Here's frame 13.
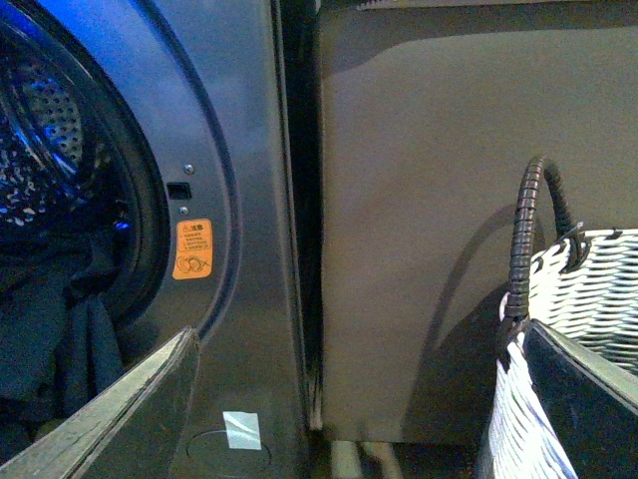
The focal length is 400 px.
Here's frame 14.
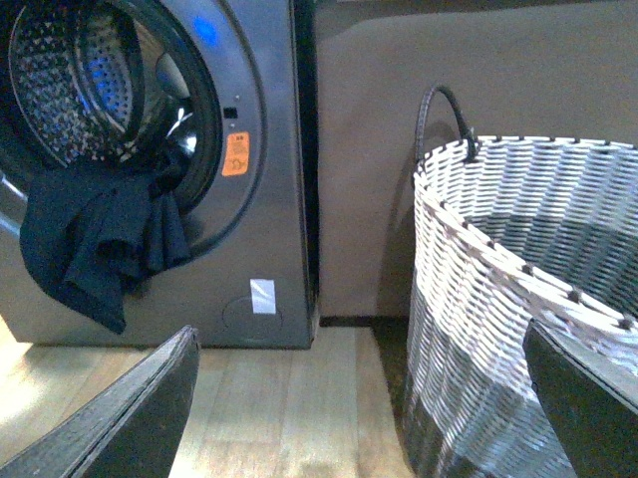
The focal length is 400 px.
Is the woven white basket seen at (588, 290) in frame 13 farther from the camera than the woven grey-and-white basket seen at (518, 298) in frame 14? Yes.
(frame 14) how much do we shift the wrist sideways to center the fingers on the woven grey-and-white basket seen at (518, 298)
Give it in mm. Right: 134 millimetres.
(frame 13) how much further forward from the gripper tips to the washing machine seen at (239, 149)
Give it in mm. 220 millimetres.
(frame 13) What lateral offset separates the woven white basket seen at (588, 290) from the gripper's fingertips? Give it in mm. Right: 234 millimetres.
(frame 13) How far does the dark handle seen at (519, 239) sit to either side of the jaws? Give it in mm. Right: 105 millimetres.
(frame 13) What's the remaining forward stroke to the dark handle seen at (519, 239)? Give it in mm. 119 millimetres.
